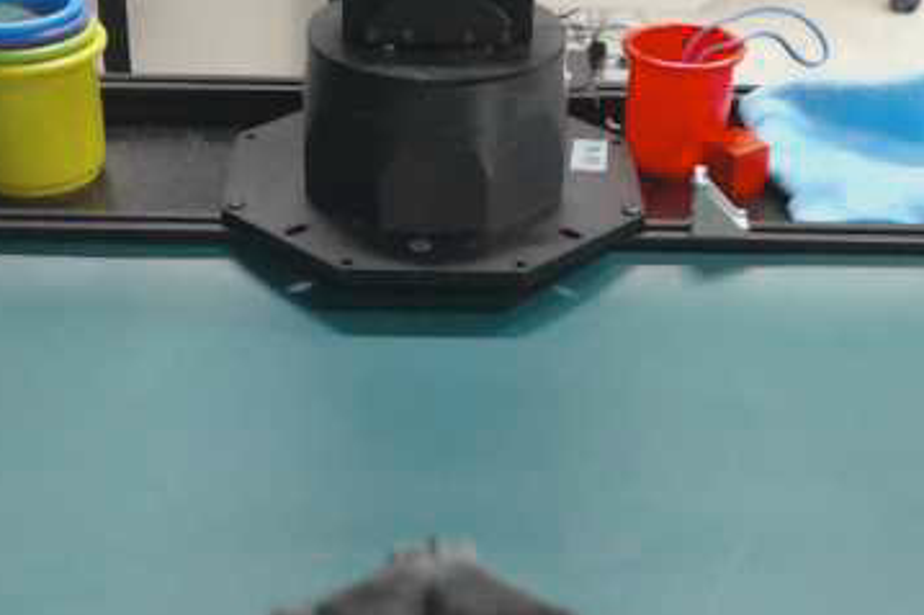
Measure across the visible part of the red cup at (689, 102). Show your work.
Actual span ≈ 5.5 cm
Opposite edges: (626, 102), (732, 102)
Apparent span = 732 - 626 = 106 px
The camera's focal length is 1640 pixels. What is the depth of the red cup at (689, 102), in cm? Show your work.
Depth = focal length · actual span / apparent span = 1640 · 5.5 / 106 = 85.1 cm
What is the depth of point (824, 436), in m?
0.702
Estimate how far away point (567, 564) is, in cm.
61.4
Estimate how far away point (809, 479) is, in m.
0.671
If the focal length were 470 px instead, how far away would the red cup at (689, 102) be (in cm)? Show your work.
Depth = focal length · actual span / apparent span = 470 · 5.5 / 106 = 24.4 cm
